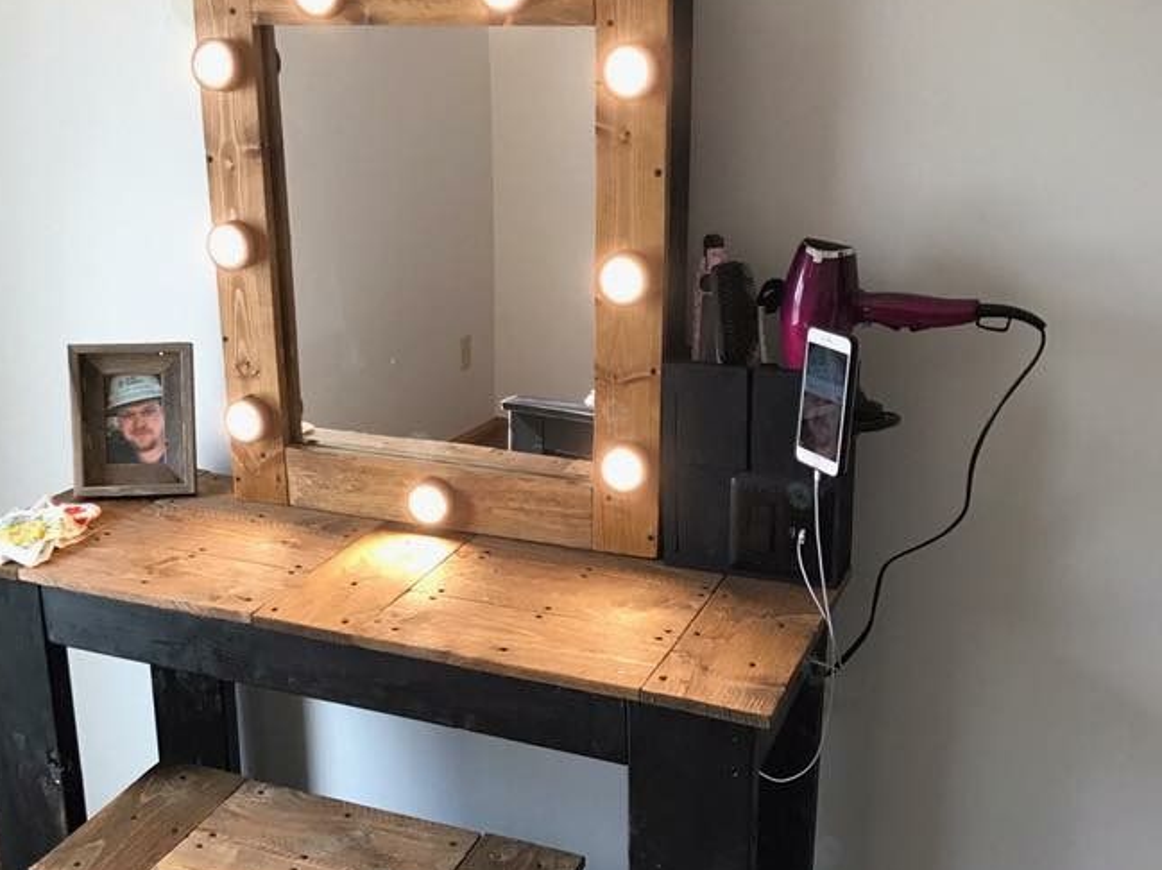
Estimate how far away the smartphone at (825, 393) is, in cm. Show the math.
Opposite edges: (832, 332), (820, 475)
Real size across the line of sight ~ 14.3 cm
Size in the image = sqrt((832 - 820)**2 + (475 - 332)**2) = 144 px
Focal length ~ 1460 px
Distance from the camera = focal length * real size / size in the image = 1460 * 14.3 / 144 = 145.0 cm
